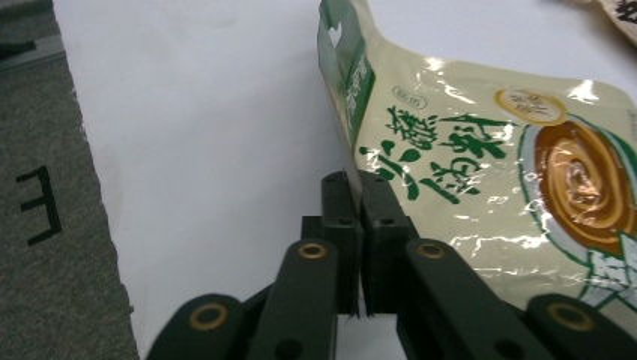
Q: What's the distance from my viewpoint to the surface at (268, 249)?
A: Roughly 0.122 meters.
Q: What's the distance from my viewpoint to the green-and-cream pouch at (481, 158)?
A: Roughly 0.144 meters.
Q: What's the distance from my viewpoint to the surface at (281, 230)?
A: Roughly 0.126 meters.
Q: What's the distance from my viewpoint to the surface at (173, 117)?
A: Roughly 0.148 meters.
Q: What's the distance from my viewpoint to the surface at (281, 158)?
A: Roughly 0.141 meters.
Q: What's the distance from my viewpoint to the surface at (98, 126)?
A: Roughly 0.144 meters.
